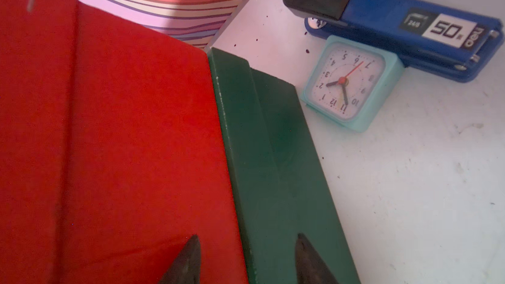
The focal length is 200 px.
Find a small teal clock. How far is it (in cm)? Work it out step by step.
Position in the image: (356, 73)
Edges: (316, 65), (386, 97)
Span in the image = sqrt((386 - 316)^2 + (97 - 65)^2) = 77 px
Real span: about 6.3 cm
Depth = focal length * real span / span in the image = 200 * 6.3 / 77 = 16.4 cm
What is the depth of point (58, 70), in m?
0.09
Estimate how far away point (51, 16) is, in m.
0.10
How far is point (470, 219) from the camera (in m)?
0.13
